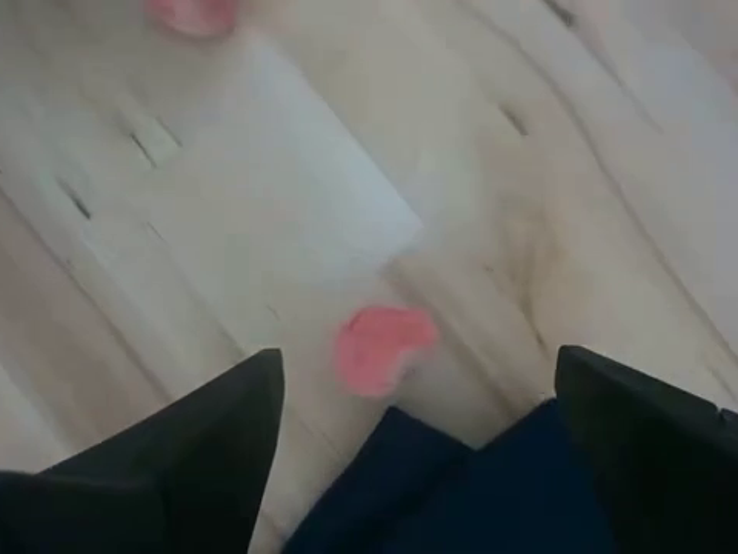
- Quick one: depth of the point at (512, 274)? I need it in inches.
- It's about 6.3 in away.
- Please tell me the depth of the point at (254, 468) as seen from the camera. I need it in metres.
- Roughly 0.087 m from the viewpoint.
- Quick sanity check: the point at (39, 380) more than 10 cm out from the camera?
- Yep
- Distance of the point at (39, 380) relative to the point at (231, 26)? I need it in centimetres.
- Best guess: 12.8 cm.
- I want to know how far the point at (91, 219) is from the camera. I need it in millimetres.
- Maybe 158 mm.
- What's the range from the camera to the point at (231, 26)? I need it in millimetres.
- 161 mm or so.
